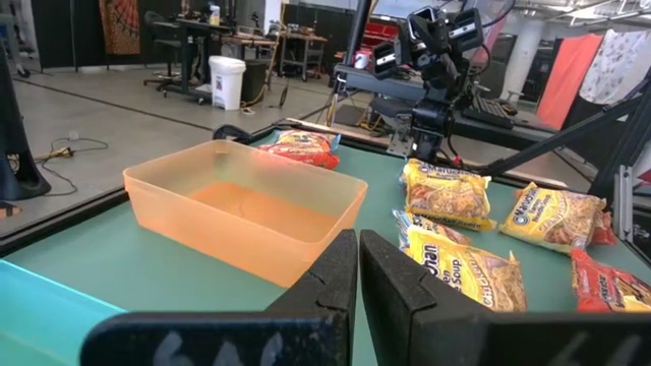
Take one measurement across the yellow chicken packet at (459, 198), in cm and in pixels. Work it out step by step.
Actual size ≈ 13.0 cm
Edge pixels: (406, 185), (489, 206)
Apparent size = √((489 - 406)² + (206 - 185)²) = 86 px
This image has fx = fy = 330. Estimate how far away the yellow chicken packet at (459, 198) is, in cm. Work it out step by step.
Depth = focal length · actual size / apparent size = 330 · 13.0 / 86 = 49.9 cm
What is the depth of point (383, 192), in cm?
58.4
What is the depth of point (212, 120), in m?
3.567
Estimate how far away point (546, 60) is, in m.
5.128
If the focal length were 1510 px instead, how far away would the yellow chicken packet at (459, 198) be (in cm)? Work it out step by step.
Depth = focal length · actual size / apparent size = 1510 · 13.0 / 86 = 228.3 cm
